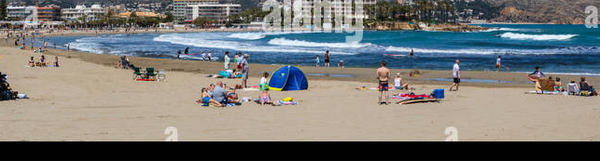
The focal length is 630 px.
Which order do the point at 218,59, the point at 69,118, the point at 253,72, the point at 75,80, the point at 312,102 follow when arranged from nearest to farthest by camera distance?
the point at 69,118 → the point at 312,102 → the point at 75,80 → the point at 253,72 → the point at 218,59

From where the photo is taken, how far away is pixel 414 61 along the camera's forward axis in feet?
126

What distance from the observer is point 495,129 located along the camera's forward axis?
10653 mm

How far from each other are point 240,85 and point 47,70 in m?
11.5

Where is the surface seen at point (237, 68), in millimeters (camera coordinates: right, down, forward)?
(-2384, -470, 24004)

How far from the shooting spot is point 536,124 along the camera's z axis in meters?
11.3

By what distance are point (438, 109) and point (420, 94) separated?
7.79 feet

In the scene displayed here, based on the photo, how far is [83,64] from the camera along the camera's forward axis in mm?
32018

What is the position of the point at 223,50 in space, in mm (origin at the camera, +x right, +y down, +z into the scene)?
(-6572, -2585, 53997)

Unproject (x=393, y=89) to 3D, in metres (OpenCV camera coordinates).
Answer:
(2.76, 0.27, 18.47)

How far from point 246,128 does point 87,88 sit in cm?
978

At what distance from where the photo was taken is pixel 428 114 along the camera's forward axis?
12828 mm

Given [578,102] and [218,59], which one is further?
[218,59]

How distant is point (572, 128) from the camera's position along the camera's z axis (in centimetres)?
1074

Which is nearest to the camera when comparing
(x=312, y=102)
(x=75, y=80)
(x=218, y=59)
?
(x=312, y=102)

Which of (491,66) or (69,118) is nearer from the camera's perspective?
(69,118)

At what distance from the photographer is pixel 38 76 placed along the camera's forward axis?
75.2 feet

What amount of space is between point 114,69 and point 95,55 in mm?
15479

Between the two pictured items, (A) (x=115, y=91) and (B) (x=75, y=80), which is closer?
(A) (x=115, y=91)

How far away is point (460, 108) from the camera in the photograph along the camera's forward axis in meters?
13.9

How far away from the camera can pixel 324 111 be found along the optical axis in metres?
13.3

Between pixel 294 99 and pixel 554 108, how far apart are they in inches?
241

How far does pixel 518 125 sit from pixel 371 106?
12.4 feet
